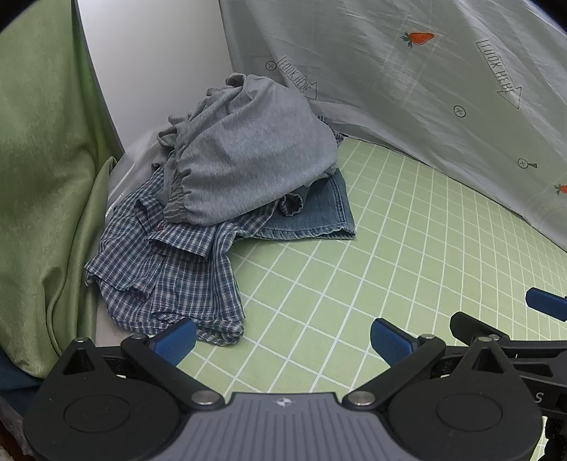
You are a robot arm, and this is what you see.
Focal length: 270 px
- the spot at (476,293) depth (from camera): 32.1 cm
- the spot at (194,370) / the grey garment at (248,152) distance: 26.4 cm
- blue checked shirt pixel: (167,273)
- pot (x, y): can't see any pot
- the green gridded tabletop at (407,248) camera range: 37.3 cm
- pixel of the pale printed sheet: (407,89)
